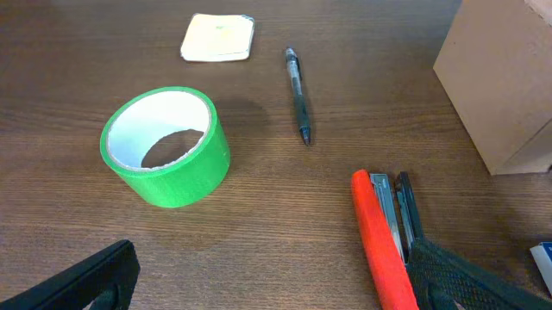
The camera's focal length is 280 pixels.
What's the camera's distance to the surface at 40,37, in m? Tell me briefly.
About 0.398 metres.
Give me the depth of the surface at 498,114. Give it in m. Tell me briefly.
0.208 metres or so.
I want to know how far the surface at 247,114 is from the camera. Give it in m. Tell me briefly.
The surface at 247,114 sits about 0.279 metres away.
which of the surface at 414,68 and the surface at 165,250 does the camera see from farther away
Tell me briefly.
Looks like the surface at 414,68.
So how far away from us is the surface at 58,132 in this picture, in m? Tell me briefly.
0.286 metres.
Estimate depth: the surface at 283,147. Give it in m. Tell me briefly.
0.253 metres or so.
